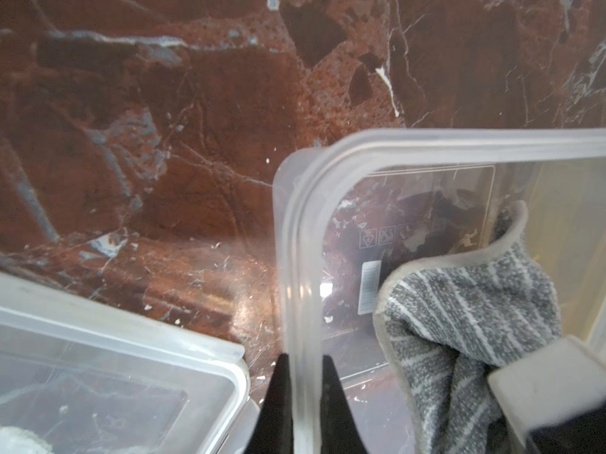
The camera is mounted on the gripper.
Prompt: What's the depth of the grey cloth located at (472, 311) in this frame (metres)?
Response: 0.135 meters

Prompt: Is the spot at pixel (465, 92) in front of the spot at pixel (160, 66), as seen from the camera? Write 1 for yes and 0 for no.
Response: 0

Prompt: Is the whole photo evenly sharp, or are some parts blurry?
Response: Some parts are blurry, such as the dark gripper tips at the bottom edge.

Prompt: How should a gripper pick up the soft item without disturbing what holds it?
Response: Pinch a raised fold of the fabric and lift it straight up, clear of the container walls.

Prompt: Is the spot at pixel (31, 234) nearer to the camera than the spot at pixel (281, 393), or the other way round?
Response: The spot at pixel (281, 393)

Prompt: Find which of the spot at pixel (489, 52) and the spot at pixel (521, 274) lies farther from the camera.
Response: The spot at pixel (489, 52)

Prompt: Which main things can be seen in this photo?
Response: Clear plastic containers, a cloth, a white block-like object, dark gripper tips, a marbled surface

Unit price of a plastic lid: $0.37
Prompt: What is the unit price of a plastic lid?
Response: $0.37

